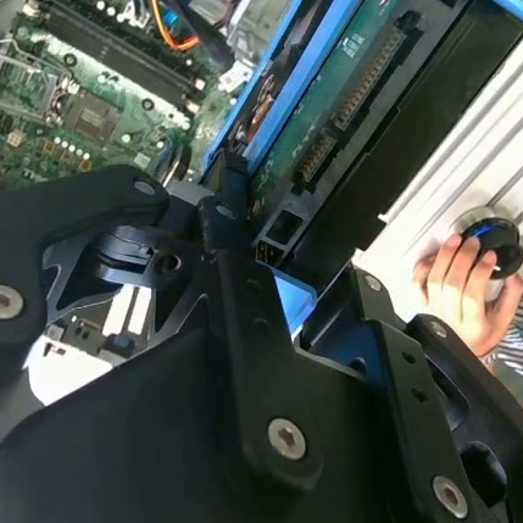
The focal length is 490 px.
**Question:** From this photo, how wide is the processor chip at (92, 117)? In centimetres, please.
**Answer:** 4.2 centimetres

**Question:** From this vantage point, how far off is the round knob? In centimetres, please.
**Answer:** 49.3 centimetres

